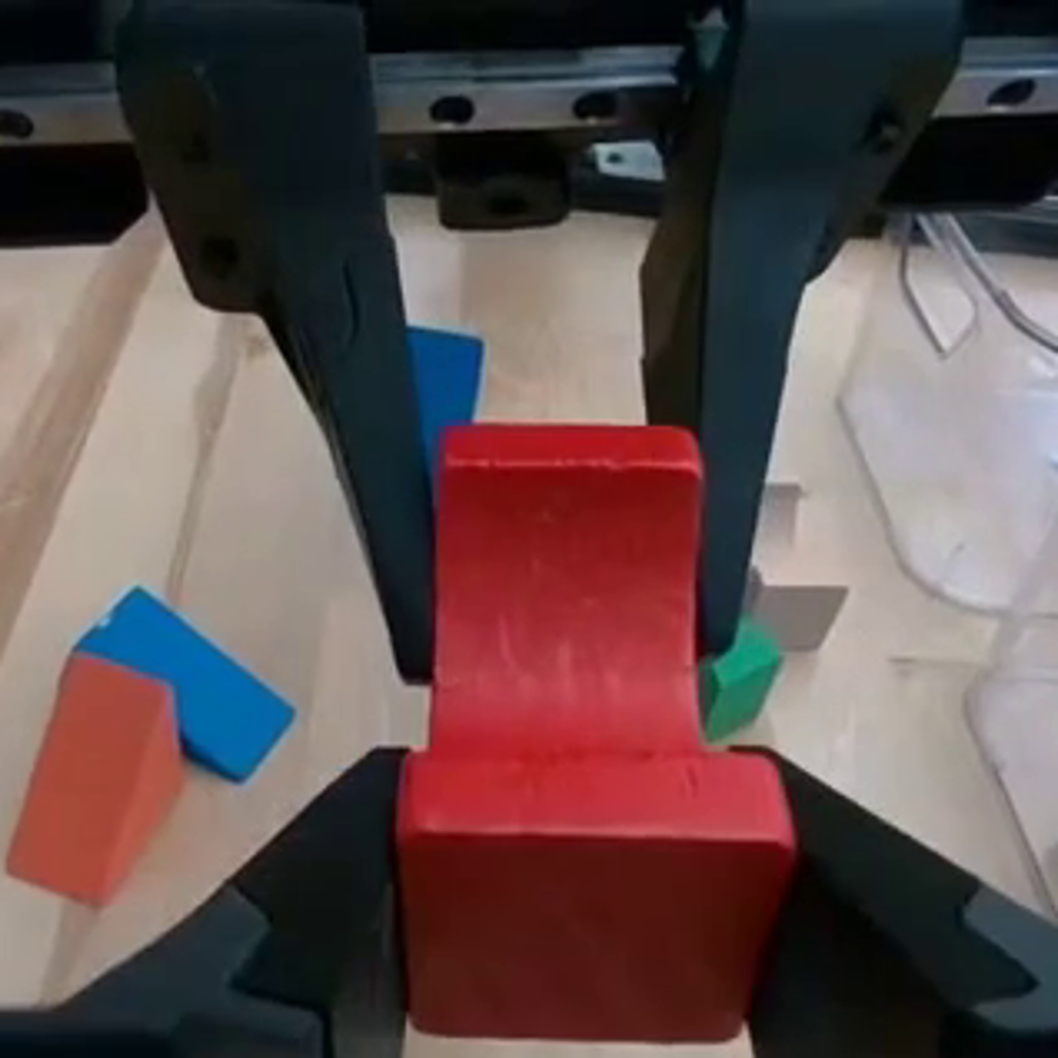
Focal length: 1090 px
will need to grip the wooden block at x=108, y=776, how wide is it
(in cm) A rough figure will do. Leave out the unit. 3
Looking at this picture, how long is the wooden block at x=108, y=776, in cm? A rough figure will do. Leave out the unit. 6
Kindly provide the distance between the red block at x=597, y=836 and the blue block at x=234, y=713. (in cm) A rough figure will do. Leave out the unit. 23
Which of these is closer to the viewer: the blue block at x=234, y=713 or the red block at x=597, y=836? red block
